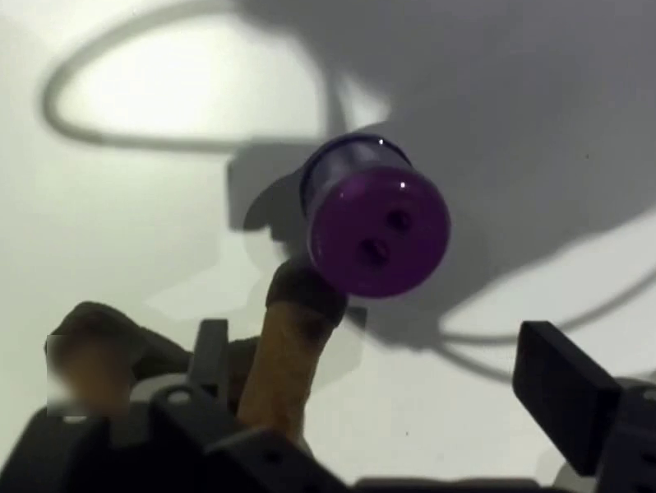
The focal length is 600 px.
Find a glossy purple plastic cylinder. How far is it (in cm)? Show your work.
Position in the image: (379, 230)
Edge pixels: (316, 267), (418, 171)
Apparent span = √((418 - 316)² + (267 - 171)²) = 140 px
Real span ≈ 4.2 cm
Distance from the camera = focal length × real span / apparent span = 600 × 4.2 / 140 = 18.0 cm
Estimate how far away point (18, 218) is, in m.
0.247
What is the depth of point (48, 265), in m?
0.255
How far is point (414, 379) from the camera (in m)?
0.275
